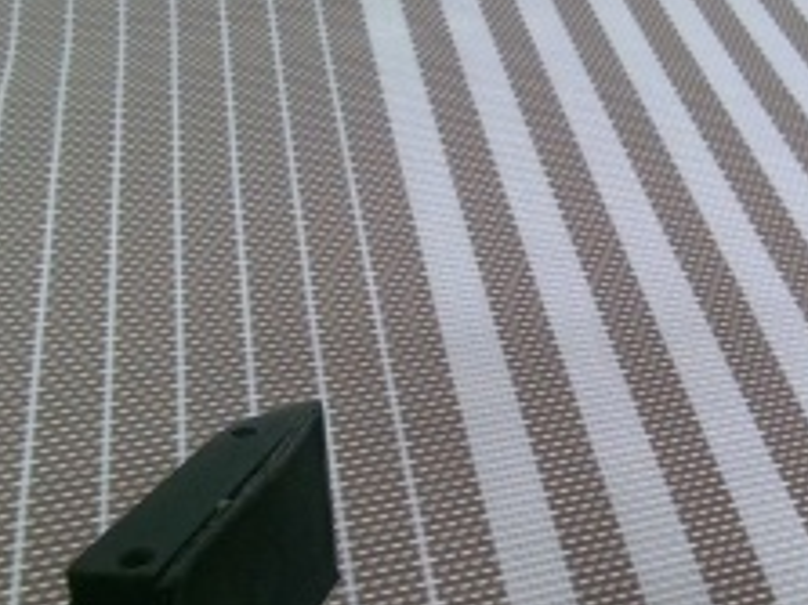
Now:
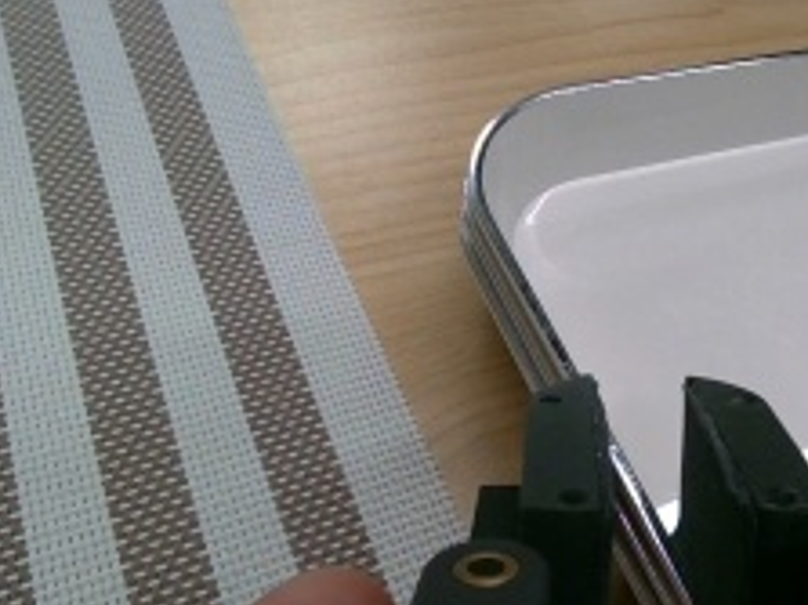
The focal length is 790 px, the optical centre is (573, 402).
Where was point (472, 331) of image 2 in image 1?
out of view
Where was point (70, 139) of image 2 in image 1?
out of view
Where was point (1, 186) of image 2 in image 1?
out of view
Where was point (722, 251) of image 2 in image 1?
out of view
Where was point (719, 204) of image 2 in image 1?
out of view
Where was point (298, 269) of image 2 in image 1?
out of view
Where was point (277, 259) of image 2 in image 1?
out of view
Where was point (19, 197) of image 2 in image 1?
out of view
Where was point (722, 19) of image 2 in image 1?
out of view
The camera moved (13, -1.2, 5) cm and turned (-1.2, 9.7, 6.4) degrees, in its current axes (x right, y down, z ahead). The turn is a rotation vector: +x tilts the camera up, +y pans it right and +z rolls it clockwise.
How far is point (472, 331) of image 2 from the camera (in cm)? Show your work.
Same point in image 1: out of view, so can't triangulate
Depth by eye: about 15.2 cm
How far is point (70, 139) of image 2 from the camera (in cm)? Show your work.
Same point in image 1: out of view, so can't triangulate
Depth by eye: about 15.8 cm
